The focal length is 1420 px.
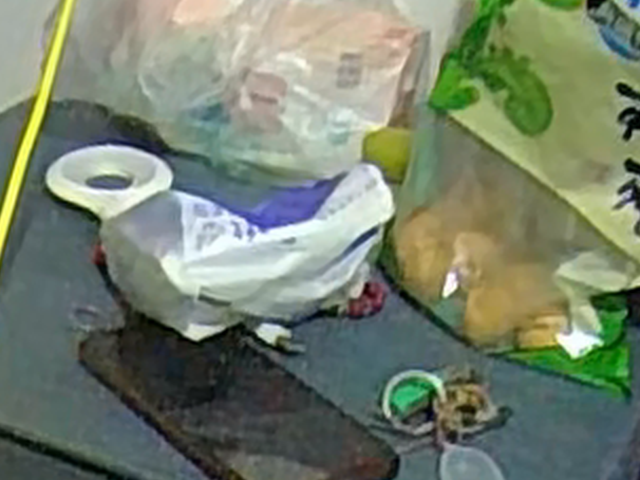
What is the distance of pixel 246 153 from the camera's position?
941 millimetres

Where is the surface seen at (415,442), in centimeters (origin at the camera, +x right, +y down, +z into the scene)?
(4.4, 9.5, 67.4)

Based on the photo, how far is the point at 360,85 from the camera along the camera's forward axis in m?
0.92

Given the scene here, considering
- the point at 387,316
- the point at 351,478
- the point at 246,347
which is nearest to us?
the point at 351,478

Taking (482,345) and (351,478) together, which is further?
(482,345)

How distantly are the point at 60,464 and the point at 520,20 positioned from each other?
0.31 meters

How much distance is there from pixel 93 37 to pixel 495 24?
0.31 meters

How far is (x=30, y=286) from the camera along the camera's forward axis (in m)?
0.79

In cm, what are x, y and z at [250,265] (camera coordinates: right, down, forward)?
(-3.4, 1.2, 69.8)

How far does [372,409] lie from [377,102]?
288 millimetres

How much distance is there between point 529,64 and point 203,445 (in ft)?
0.82

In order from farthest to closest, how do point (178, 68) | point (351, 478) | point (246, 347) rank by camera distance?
point (178, 68) → point (246, 347) → point (351, 478)

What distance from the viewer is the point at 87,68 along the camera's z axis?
0.90 meters

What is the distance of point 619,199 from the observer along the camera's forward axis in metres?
0.74

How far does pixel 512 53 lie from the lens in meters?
0.73

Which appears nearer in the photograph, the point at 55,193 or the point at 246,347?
the point at 246,347

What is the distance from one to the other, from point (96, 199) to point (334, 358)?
213 mm

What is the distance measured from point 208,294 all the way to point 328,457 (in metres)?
0.10

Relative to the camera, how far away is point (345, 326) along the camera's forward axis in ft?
2.52

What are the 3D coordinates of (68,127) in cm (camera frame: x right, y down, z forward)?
(-16.9, -7.6, 94.9)

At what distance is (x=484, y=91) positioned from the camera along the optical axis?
0.75 meters

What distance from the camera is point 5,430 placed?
2.192 feet

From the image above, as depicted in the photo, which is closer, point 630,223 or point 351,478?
point 351,478
